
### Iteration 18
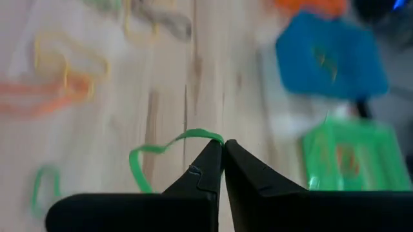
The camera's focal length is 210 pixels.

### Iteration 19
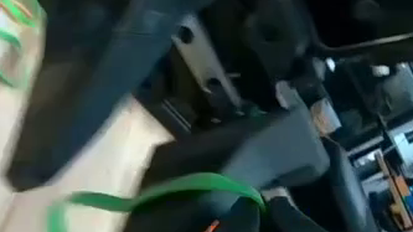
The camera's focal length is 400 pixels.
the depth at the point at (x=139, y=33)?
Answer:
10.0 cm
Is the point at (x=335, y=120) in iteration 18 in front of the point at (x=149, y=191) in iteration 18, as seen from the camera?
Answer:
no
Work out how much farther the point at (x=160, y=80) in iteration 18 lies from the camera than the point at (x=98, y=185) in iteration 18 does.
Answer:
6.1 cm
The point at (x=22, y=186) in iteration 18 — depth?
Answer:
17.0 cm
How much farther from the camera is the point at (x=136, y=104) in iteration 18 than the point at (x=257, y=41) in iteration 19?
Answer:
8.8 cm
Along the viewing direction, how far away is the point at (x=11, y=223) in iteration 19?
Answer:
28.8 cm
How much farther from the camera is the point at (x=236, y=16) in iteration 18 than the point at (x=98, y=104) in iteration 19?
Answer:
26.4 cm
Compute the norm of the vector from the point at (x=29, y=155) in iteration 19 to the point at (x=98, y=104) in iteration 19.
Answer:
1.7 cm
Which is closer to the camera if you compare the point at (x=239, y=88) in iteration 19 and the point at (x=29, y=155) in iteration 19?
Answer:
the point at (x=29, y=155) in iteration 19
